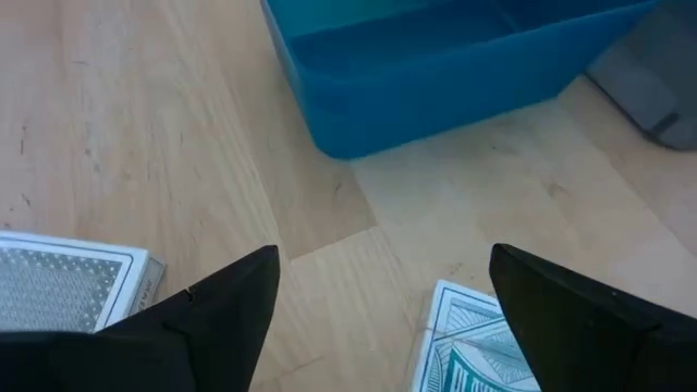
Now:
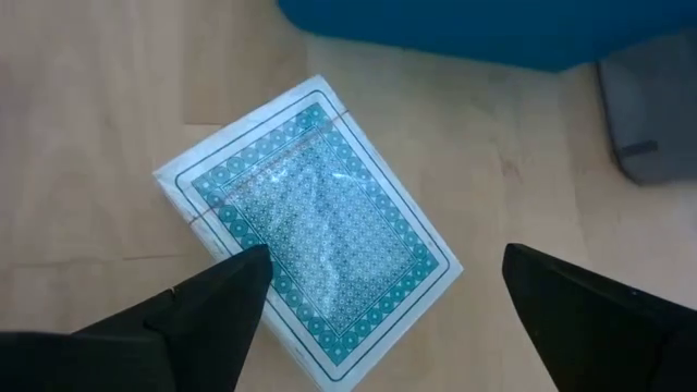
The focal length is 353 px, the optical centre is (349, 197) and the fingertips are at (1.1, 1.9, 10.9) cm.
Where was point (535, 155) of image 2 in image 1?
[570, 167]
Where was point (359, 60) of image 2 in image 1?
[395, 166]
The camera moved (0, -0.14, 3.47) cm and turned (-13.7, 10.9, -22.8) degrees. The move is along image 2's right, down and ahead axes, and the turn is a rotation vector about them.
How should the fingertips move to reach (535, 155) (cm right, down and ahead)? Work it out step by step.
In image 1: (570, 167)
Lens distortion: small
Corrected for the turn = (570, 167) rotated by (13.7, -10.9, 22.8) degrees = (501, 159)
Parallax in x = 501 - 535 = -34 px
Pixels from centre = 501 - 349 = 152 px
Depth = (focal length * move right - pixels from centre * move ahead) / parallax = (353 * 0 - 152 * 3.47) / (-34) = (0 - 527.44) / (-34) = -527.44 / (-34) = 15.5 cm
Right of the camera = (x - centre x) * depth / focal length = (535 - 349) * 15.5 / 353 = 8.2 cm
Down from the camera = (y - centre y) * depth / focal length = (155 - 197) * 15.5 / 353 = -1.8 cm
Offset = (right, down, depth) - fingertips = (8.2, -1.8, 15.5) - (1.1, 1.9, 10.9) = (7.1, -3.7, 4.6) cm
Between the fingers? no
